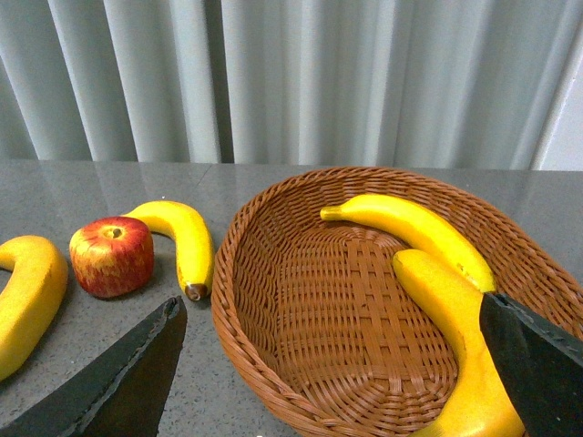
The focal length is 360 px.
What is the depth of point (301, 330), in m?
0.285
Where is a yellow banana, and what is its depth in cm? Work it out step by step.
Position in the image: (402, 218)
Endpoints: (347, 201), (486, 263)
Size in the image = √((486 - 347)² + (263 - 201)²) = 152 px
Physical size ≈ 15.7 cm
Depth = focal length × physical size / size in the image = 360 × 15.7 / 152 = 37.2 cm
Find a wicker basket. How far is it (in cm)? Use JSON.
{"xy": [321, 330], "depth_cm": 28.5}
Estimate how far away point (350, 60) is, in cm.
58.4
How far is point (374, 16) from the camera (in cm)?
53.9
